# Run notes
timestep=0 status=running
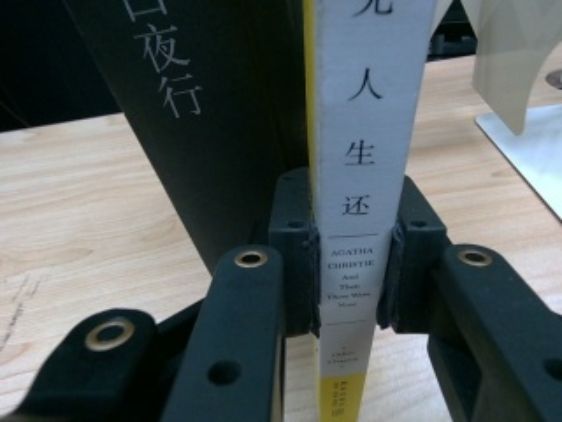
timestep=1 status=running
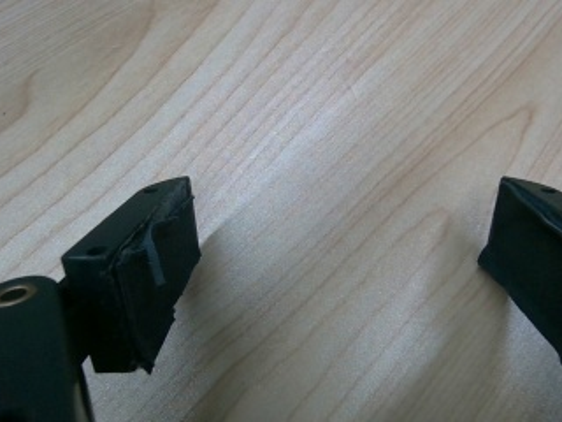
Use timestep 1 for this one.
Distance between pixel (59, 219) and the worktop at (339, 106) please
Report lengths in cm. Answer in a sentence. The actual distance between pixel (59, 219) and the worktop at (339, 106) is close to 8.9 cm.
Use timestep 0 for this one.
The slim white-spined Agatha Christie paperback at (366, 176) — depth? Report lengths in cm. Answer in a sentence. From the look of it, the slim white-spined Agatha Christie paperback at (366, 176) is 7.0 cm from the camera.
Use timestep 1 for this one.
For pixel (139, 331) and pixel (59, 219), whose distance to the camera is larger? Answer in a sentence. Of pixel (139, 331) and pixel (59, 219), the more remote from the camera is pixel (59, 219).
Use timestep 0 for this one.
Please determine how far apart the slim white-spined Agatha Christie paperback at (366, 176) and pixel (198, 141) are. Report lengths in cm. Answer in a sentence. Taking depth into account, the slim white-spined Agatha Christie paperback at (366, 176) and pixel (198, 141) are 5.0 cm apart.
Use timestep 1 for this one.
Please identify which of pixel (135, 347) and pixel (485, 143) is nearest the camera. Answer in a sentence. Looking at pixel (135, 347) and pixel (485, 143), the camera sits closer to pixel (135, 347).
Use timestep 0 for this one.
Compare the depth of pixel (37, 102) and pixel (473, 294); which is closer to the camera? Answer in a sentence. For pixel (37, 102) versus pixel (473, 294), closer to the camera is pixel (473, 294).
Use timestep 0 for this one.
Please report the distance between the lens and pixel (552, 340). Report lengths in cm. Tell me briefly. Pixel (552, 340) sits 5.1 cm from the camera.
